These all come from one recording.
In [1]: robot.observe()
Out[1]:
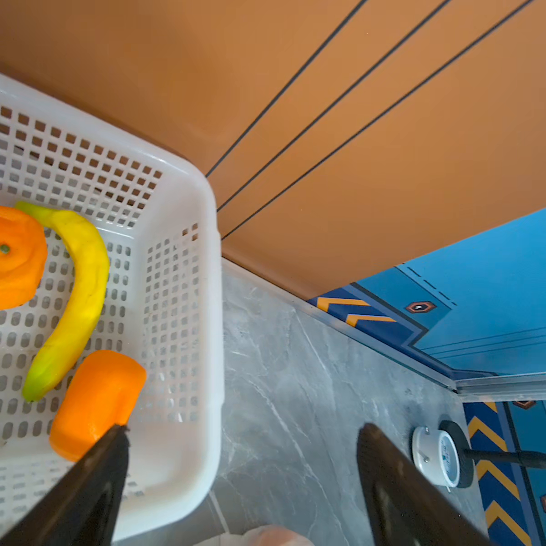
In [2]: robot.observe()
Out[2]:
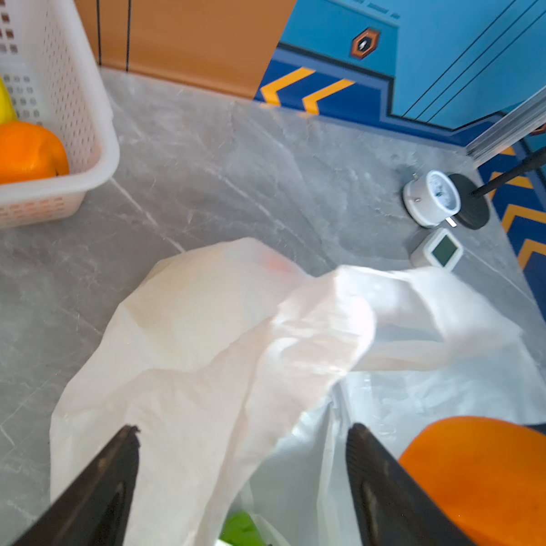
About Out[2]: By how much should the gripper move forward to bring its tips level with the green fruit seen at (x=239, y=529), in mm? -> 74 mm
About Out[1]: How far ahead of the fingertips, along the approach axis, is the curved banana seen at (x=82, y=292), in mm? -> 164 mm
